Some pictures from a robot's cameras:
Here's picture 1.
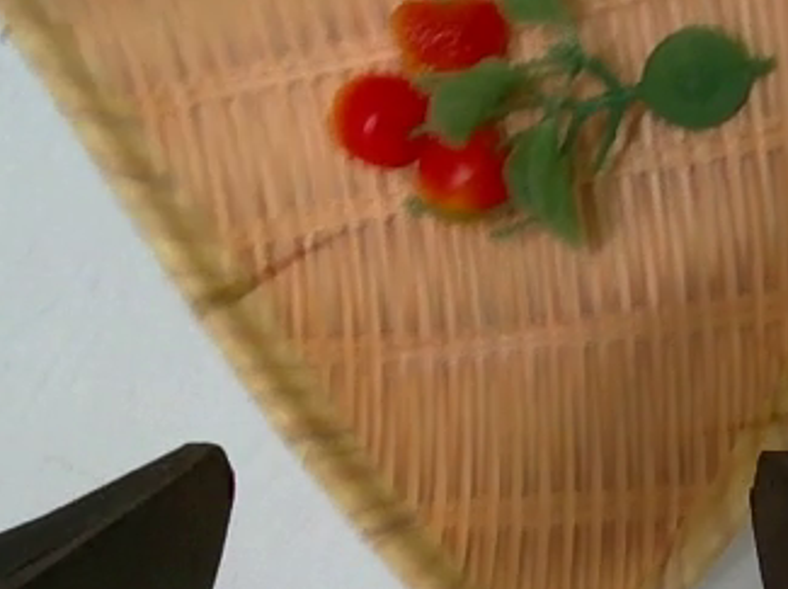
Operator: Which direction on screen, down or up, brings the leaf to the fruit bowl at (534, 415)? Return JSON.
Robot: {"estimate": "down"}
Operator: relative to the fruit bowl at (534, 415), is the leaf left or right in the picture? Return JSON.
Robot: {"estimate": "right"}
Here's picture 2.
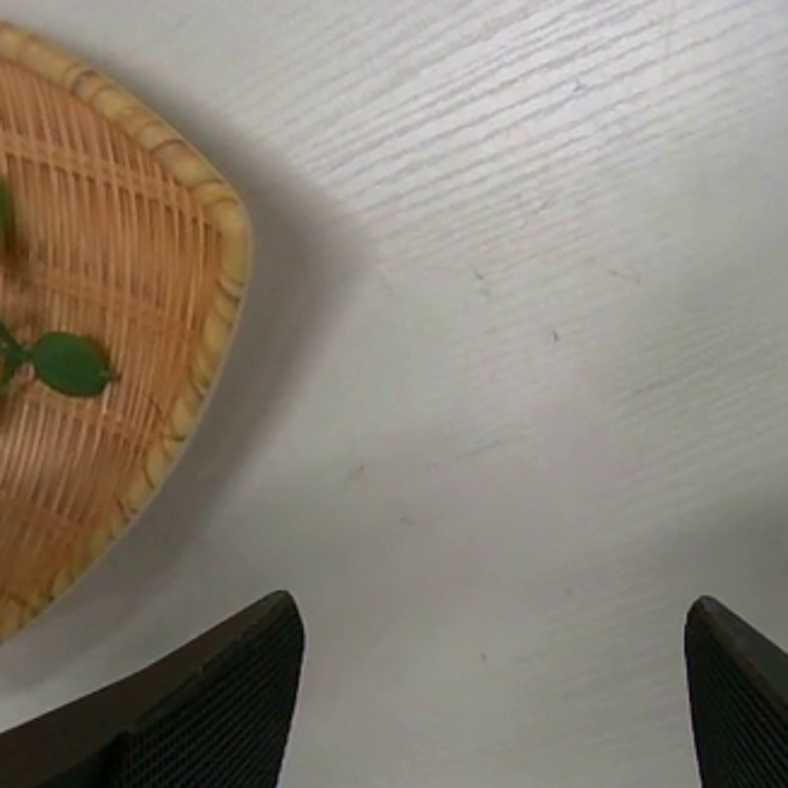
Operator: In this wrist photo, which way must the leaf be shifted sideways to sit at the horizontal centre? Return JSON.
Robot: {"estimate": "right"}
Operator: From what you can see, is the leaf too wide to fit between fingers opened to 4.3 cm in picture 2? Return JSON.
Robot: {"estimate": false}
